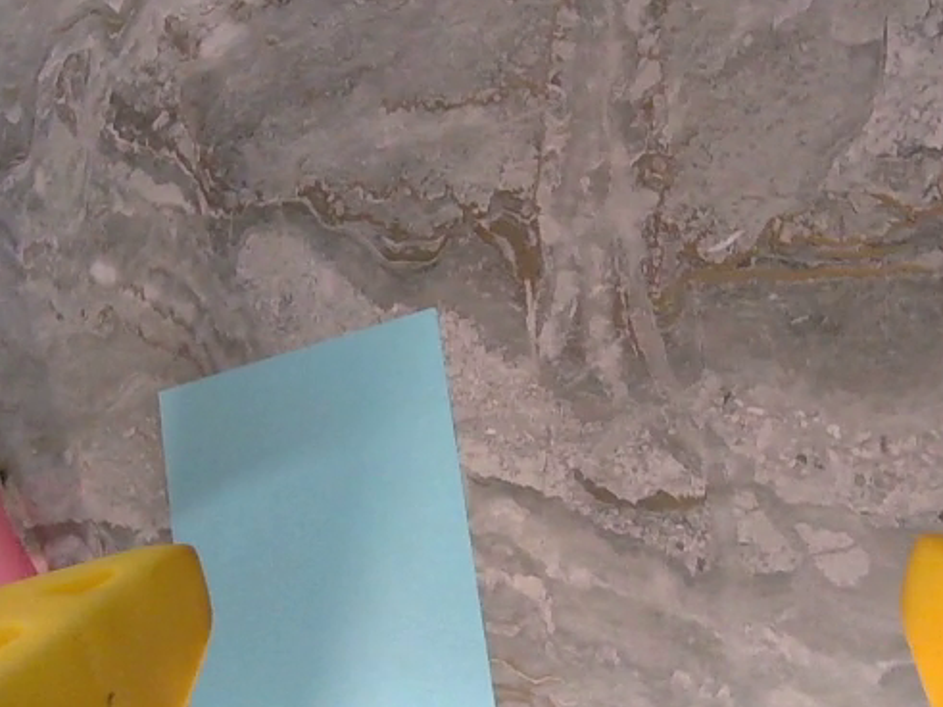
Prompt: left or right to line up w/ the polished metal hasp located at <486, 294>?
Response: No polished metal hasp visible

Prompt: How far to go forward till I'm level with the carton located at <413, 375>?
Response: Not in this picture

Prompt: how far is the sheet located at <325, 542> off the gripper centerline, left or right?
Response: Left: 8.4 centimeters

